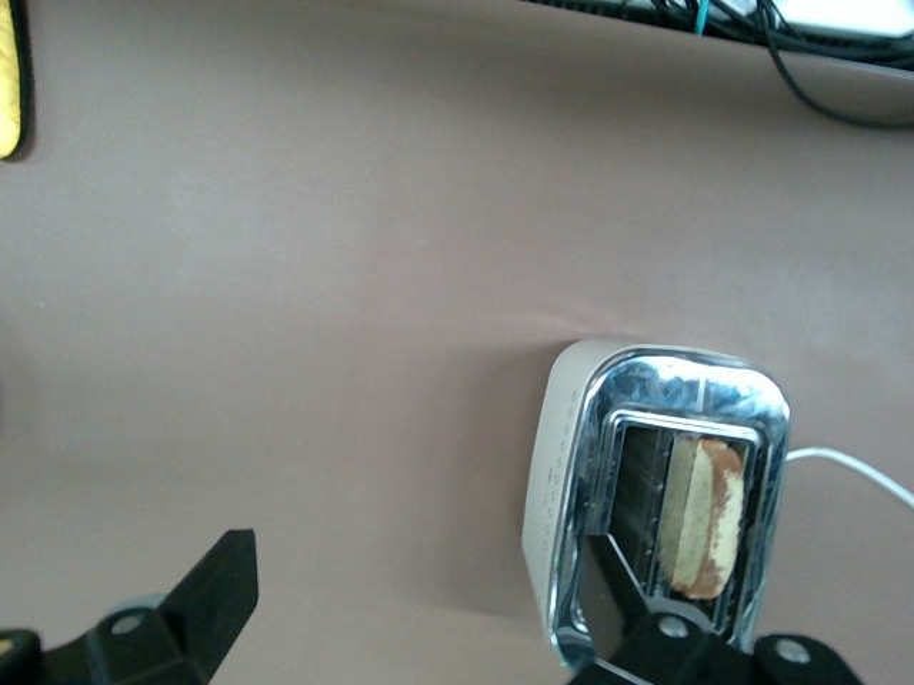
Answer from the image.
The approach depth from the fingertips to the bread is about 20.8 cm.
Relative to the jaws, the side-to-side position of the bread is 18.1 cm right.
